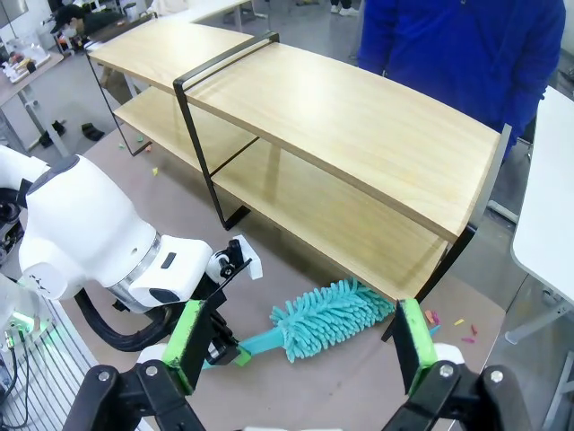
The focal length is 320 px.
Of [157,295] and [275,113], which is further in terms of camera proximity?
[275,113]

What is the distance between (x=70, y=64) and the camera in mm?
3297

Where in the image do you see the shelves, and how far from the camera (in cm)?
(341, 117), 36.5 cm

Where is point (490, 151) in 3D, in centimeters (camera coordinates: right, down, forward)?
(23.8, -8.3, 32.4)

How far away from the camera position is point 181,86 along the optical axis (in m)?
0.409

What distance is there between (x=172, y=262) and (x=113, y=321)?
40.4 cm

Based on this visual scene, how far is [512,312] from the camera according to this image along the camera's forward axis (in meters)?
1.400

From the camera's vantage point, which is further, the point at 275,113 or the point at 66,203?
the point at 275,113

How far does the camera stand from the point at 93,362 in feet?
2.170

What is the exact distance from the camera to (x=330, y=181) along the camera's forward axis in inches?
21.72

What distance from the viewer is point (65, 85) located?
2899mm

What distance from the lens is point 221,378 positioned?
0.516m

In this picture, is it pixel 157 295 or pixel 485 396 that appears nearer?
pixel 485 396

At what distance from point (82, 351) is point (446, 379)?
34.57 inches

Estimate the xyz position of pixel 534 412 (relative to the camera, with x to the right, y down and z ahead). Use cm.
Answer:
(123.0, 95.1, 106.8)

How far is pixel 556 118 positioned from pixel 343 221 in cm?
136.8

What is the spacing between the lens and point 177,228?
2.315 feet

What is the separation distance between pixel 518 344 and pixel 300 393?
57.57 inches
